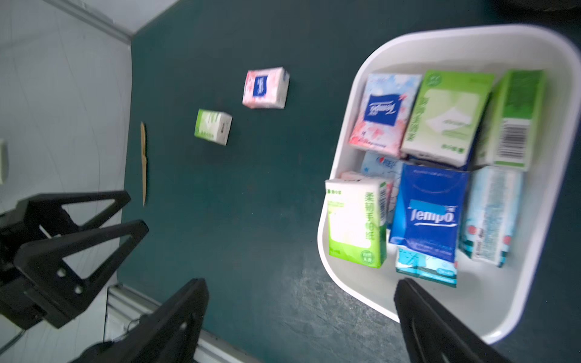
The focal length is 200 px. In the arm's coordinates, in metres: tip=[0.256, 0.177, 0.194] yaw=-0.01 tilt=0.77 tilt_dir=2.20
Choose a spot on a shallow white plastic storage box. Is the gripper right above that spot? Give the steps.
Shallow white plastic storage box: pixel (487, 301)
Spot straight below the gripper: (357, 252)
Gap right in the picture ≈ 0.096 m
Gap up in the picture ≈ -0.036 m
Picture right, in the arm's axes = (cos(yaw), sin(yaw)) = (cos(-0.01), sin(-0.01)) = (1.000, -0.010)
Picture up, in the arm's axes = (-sin(yaw), cos(yaw)) = (0.010, 1.000)
Move = gap right · picture right + gap up · picture up = 0.096 · (1.000, -0.010) + (-0.036) · (0.010, 1.000) = (0.096, -0.037) m
New position = tip + move = (0.256, 0.177) + (0.096, -0.037) = (0.352, 0.140) m
Distance to move = √(0.096² + (-0.037)²) = 0.103 m
Lined up (within 0.02 m)? 0.103 ≥ 0.02, so no
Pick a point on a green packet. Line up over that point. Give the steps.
Green packet: pixel (356, 198)
Spot straight below the gripper: (357, 252)
Gap right in the picture ≈ 0.002 m
Gap up in the picture ≈ 0.045 m
Picture right, in the arm's axes = (cos(yaw), sin(yaw)) = (cos(-0.01), sin(-0.01)) = (1.000, -0.010)
Picture up, in the arm's axes = (-sin(yaw), cos(yaw)) = (0.010, 1.000)
Move = gap right · picture right + gap up · picture up = 0.002 · (1.000, -0.010) + 0.045 · (0.010, 1.000) = (0.002, 0.045) m
New position = tip + move = (0.256, 0.177) + (0.002, 0.045) = (0.258, 0.222) m
Distance to move = √(0.002² + 0.045²) = 0.045 m
Lined up to begin with (within 0.02 m)? 0.045 ≥ 0.02, so no
